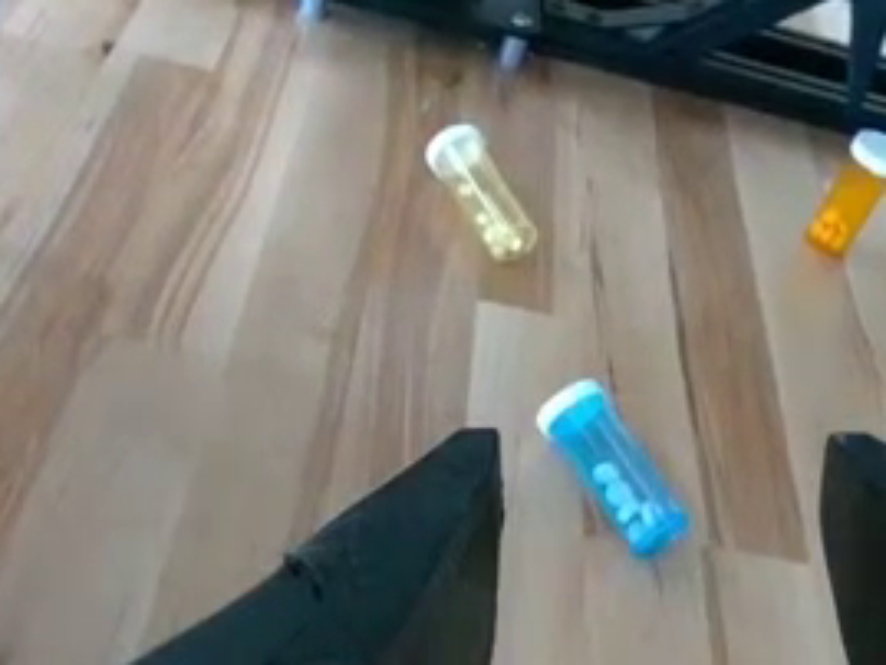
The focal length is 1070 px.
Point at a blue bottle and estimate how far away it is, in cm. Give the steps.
Location: (581, 423)
Edges: (559, 392), (670, 543)
Span in the image = sqrt((670 - 559)^2 + (543 - 392)^2) = 187 px
Physical span: about 6.6 cm
Distance = focal length * physical span / span in the image = 1070 * 6.6 / 187 = 37.8 cm
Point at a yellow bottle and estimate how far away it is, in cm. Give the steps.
Location: (456, 156)
Edges: (445, 133), (517, 259)
Span in the image = sqrt((517 - 445)^2 + (259 - 133)^2) = 145 px
Physical span: about 6.5 cm
Distance = focal length * physical span / span in the image = 1070 * 6.5 / 145 = 48.0 cm
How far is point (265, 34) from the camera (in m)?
0.528
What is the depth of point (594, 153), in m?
0.542
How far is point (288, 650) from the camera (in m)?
0.063
